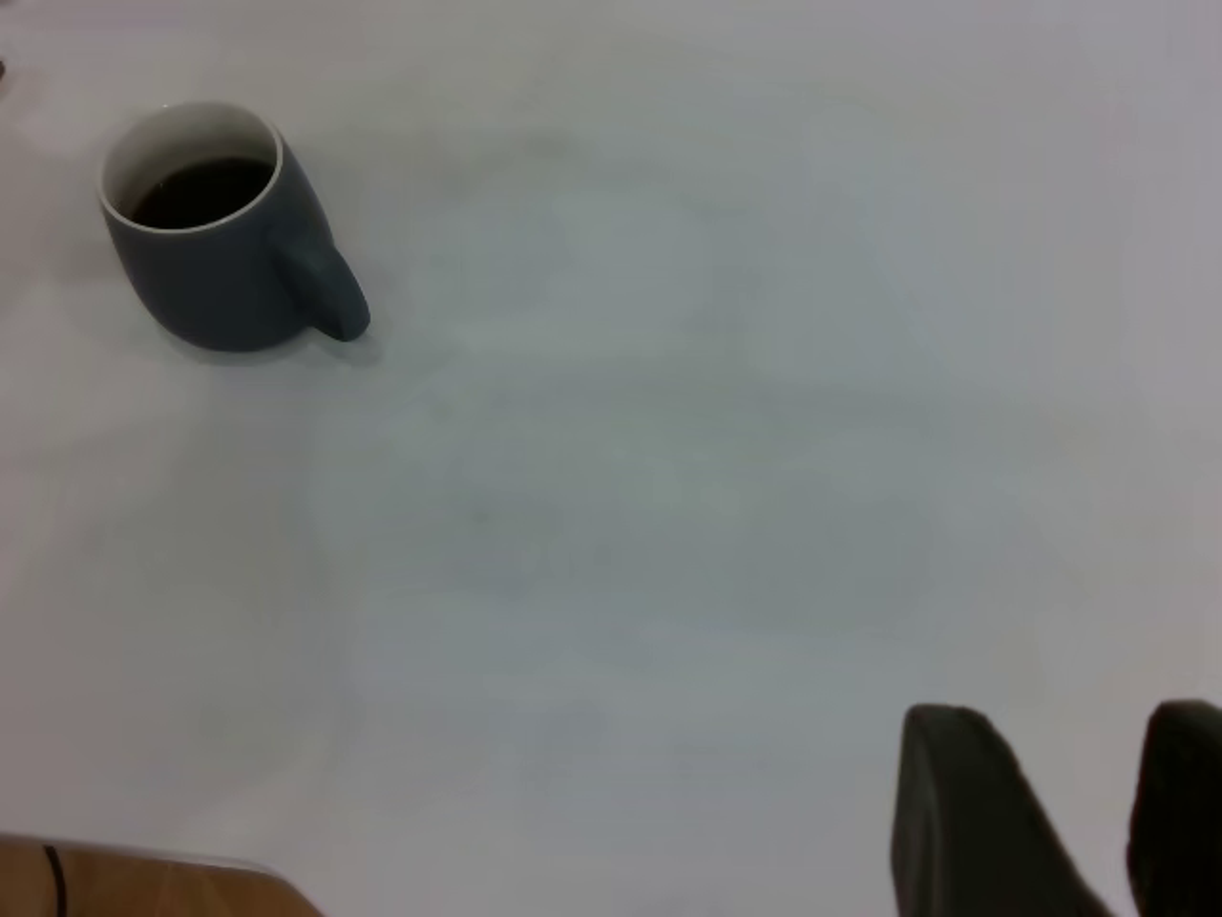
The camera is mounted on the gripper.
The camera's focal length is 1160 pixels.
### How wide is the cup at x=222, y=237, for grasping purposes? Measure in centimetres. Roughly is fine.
It measures about 9 cm.

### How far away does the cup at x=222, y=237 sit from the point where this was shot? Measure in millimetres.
I'd estimate 506 mm.

